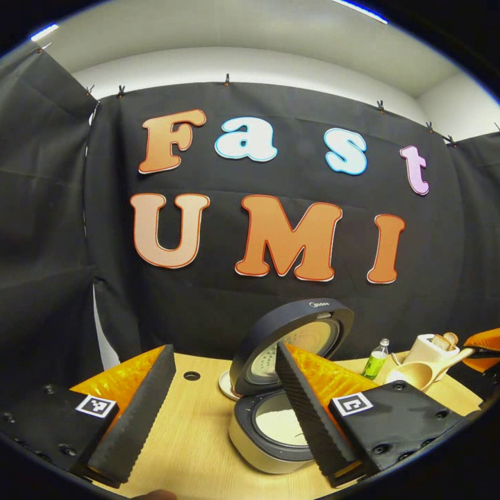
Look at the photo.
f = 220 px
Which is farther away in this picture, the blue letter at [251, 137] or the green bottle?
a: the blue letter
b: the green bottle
a
